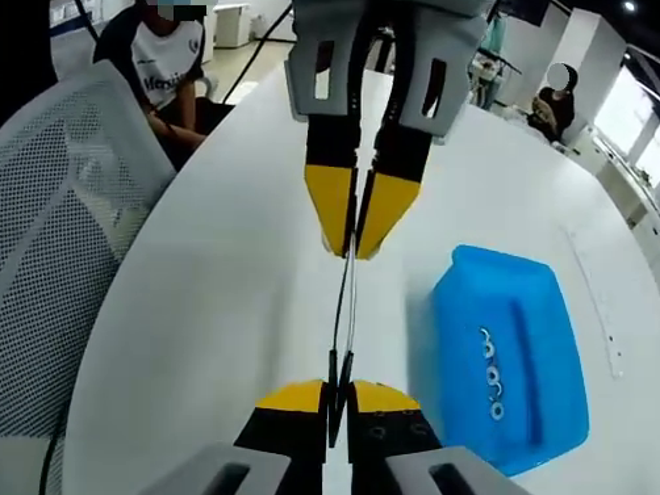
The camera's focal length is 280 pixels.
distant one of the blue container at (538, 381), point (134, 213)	point (134, 213)
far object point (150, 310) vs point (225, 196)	point (225, 196)
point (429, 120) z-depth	0.101 m
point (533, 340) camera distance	0.200 m
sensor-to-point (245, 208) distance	0.252 m
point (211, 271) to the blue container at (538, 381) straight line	0.300 m
